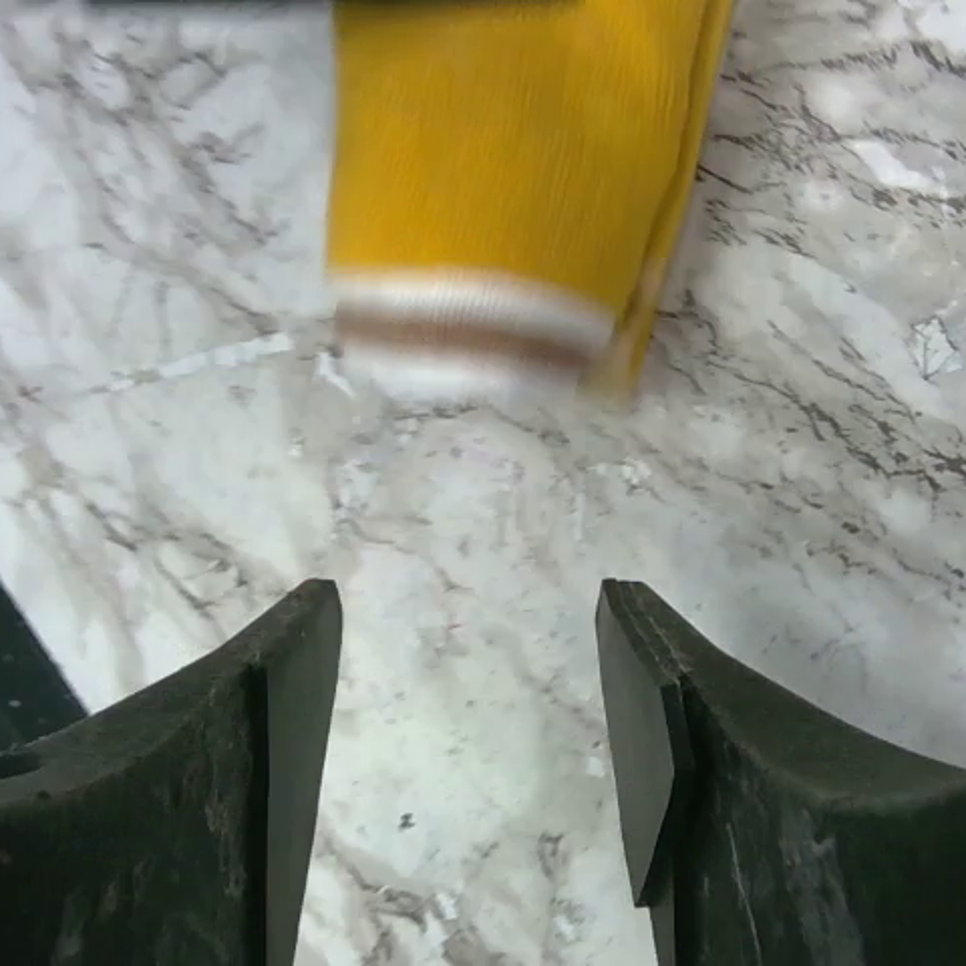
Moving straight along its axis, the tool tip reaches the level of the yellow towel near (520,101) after seven centimetres.
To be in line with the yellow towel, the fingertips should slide one centimetre to the right.
